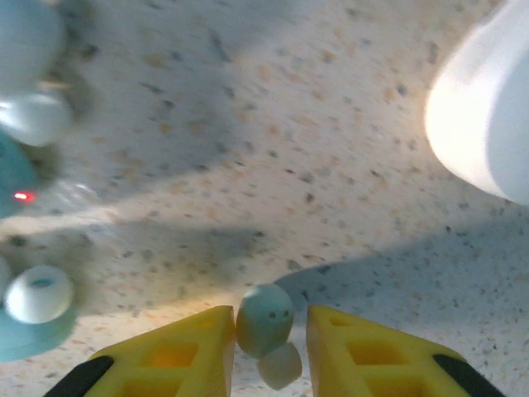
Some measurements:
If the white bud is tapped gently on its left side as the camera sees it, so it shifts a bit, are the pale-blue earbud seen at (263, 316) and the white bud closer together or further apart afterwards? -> closer together
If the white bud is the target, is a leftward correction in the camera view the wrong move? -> no
